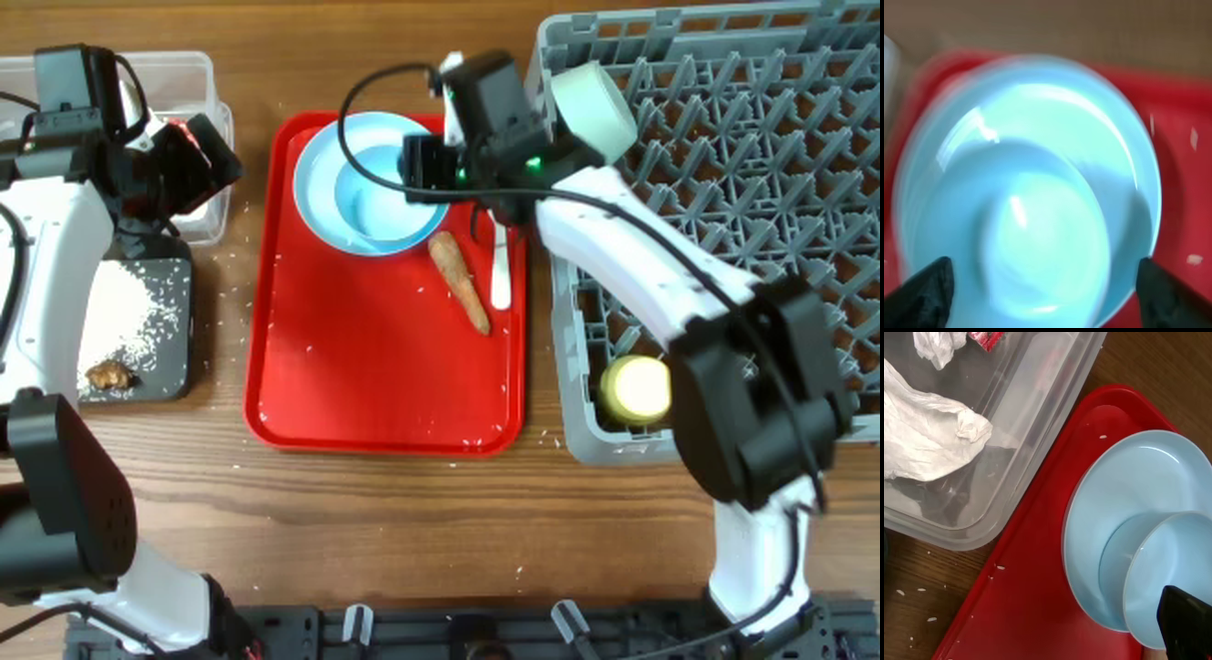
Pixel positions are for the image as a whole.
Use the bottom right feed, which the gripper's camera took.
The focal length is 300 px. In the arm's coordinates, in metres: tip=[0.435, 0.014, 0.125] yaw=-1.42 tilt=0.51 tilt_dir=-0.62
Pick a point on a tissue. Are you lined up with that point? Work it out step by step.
Tissue: pixel (899, 423)
Spot straight below the gripper: (950, 524)
Gap right in the picture ≈ -0.034 m
Gap up in the picture ≈ 0.068 m
Picture right, in the arm's axes = (cos(yaw), sin(yaw)) = (cos(-1.42), sin(-1.42)) = (0.150, -0.989)
Picture up, in the arm's axes = (-sin(yaw), cos(yaw)) = (0.989, 0.150)
Move = gap right × picture right + gap up × picture up = -0.034 × (0.150, -0.989) + 0.068 × (0.989, 0.150) = (0.062, 0.044) m
New position = tip + move = (0.435, 0.014) + (0.062, 0.044) = (0.497, 0.058) m
Distance to move = √(0.062² + 0.044²) = 0.076 m
Lined up (within 0.02 m)? 0.076 ≥ 0.02, so no
